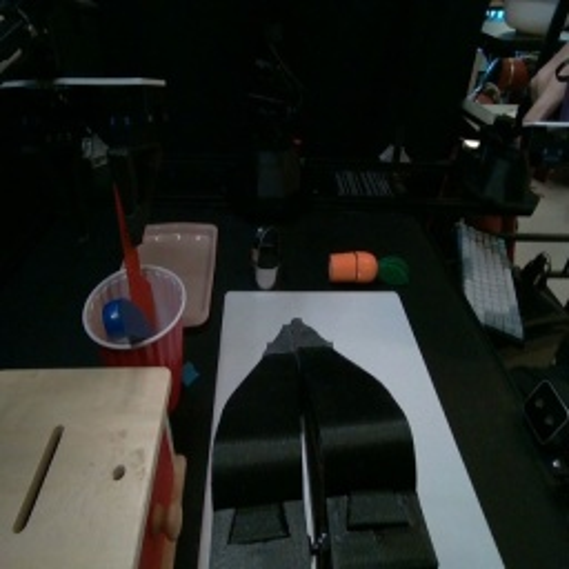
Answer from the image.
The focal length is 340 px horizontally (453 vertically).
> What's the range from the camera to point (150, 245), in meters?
0.626 meters
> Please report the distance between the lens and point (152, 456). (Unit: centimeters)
24.3 centimeters
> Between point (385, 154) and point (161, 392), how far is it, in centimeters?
80.6 centimeters
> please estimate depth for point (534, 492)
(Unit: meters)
0.352 meters
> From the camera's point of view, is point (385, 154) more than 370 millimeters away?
Yes
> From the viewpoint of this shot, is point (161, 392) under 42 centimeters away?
Yes
